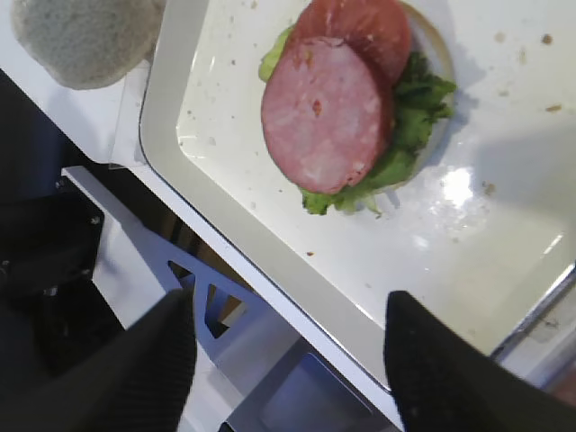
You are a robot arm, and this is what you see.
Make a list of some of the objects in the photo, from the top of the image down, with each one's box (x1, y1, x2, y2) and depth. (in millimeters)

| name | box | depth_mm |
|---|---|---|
| white tray | [141, 0, 576, 385] | 199 |
| round bread bun | [12, 0, 162, 90] | 274 |
| red tomato slice | [288, 0, 411, 85] | 178 |
| green lettuce leaf | [259, 27, 456, 215] | 183 |
| pink sausage slice | [262, 37, 393, 194] | 183 |

